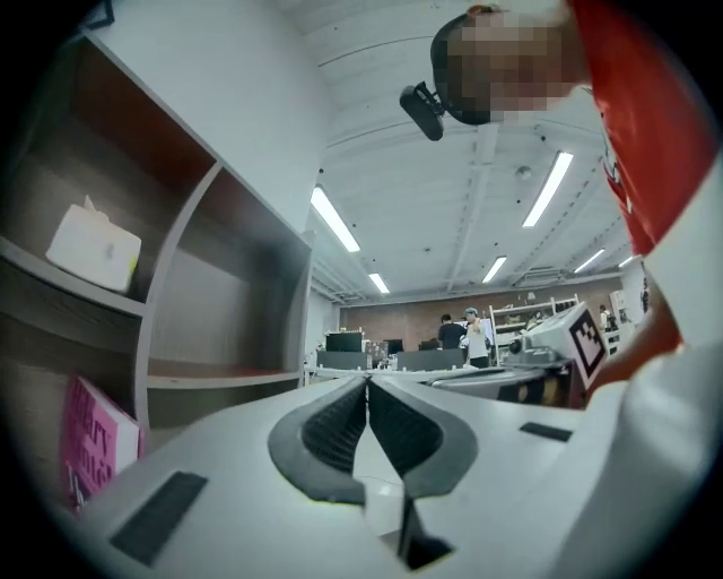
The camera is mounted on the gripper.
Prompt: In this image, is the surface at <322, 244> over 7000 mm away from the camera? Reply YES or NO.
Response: NO.

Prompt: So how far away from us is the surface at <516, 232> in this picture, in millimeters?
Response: 2350 mm.

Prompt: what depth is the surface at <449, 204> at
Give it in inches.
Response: 83.0 in.

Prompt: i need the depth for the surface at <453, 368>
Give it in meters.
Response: 1.737 m.

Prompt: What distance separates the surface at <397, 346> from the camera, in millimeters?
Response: 3843 mm.

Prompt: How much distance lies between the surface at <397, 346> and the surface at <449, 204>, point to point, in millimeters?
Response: 3105 mm.

